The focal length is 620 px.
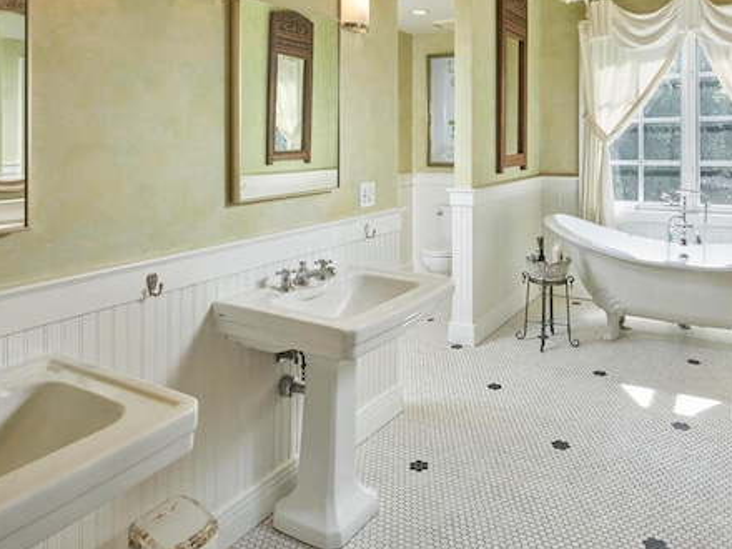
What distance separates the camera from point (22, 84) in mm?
1585

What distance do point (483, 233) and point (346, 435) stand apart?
2380mm

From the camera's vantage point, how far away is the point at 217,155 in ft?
7.09

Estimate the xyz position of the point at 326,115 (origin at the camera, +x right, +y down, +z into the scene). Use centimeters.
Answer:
(-16, -68, 262)

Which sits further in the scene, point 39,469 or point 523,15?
point 523,15

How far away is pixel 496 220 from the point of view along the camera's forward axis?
178 inches

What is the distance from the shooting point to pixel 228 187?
7.27 feet

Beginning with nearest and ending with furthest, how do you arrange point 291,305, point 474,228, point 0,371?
1. point 0,371
2. point 291,305
3. point 474,228

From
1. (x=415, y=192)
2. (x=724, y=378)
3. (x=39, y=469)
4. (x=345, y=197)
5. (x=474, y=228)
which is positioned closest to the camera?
(x=39, y=469)

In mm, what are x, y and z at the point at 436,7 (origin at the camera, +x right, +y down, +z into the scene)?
(527, -1991, 4467)

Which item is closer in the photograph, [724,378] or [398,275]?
[398,275]

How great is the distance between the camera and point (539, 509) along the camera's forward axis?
92.4 inches

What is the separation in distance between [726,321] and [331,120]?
109 inches

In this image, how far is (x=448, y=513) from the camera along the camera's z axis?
2.35m

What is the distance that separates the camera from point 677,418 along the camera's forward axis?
120 inches

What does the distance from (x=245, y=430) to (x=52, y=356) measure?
82 cm

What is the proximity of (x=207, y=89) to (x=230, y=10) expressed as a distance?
295 mm

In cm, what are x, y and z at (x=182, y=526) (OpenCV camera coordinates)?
(-51, 70, 183)

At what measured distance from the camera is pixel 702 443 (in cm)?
279

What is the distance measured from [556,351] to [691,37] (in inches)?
106

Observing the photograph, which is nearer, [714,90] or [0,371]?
[0,371]

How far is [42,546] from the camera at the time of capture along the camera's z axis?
5.60 ft

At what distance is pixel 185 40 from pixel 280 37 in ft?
1.44
